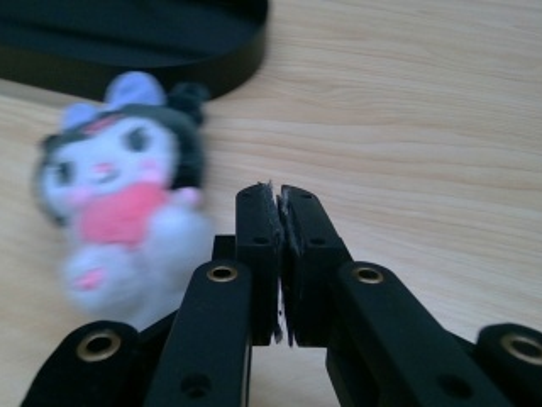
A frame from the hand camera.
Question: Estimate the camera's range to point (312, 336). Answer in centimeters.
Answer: 8.1 cm

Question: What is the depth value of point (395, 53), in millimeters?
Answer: 280 mm

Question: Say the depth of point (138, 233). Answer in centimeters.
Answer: 12.5 cm

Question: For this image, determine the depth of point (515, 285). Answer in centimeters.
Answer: 16.8 cm

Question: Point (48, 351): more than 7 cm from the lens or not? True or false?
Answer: True

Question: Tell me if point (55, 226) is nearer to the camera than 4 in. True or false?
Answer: False

